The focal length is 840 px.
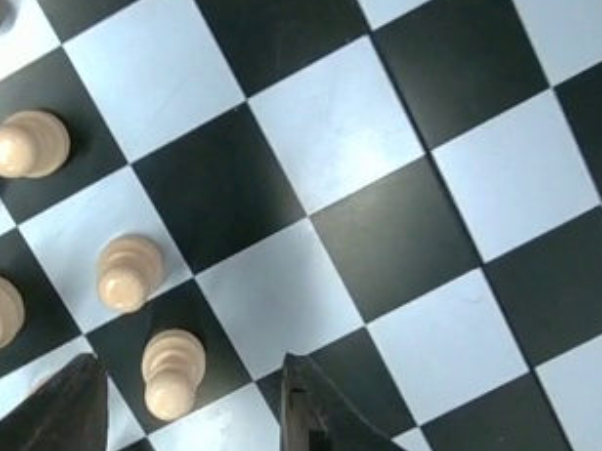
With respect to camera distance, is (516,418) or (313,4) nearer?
(313,4)

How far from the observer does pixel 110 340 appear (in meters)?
0.207

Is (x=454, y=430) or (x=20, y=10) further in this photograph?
(x=454, y=430)

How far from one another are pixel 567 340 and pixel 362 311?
53 millimetres

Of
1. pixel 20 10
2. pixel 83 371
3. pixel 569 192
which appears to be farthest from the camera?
pixel 569 192

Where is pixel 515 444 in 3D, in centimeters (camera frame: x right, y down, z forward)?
(5.6, 5.8, 22.4)

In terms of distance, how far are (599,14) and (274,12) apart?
0.075 metres

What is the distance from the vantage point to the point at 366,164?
205 millimetres

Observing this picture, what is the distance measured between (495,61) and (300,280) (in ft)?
0.227

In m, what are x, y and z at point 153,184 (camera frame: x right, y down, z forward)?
(-0.036, -0.010, 0.201)

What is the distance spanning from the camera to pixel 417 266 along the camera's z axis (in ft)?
0.693

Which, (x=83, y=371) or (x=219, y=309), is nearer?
(x=83, y=371)

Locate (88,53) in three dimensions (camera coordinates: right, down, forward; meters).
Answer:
(-0.049, -0.040, 0.193)

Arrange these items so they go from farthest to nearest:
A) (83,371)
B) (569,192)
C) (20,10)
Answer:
(569,192)
(20,10)
(83,371)

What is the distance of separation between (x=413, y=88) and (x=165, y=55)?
0.059 m

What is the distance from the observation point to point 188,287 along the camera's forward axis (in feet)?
0.678

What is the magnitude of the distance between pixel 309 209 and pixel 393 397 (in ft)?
0.178

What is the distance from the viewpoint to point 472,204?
0.687ft

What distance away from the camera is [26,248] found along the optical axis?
201 millimetres

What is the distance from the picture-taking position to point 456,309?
214 millimetres

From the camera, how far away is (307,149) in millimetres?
203

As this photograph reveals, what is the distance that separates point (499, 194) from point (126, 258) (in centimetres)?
9.1

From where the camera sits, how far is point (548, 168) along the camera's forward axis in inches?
8.25
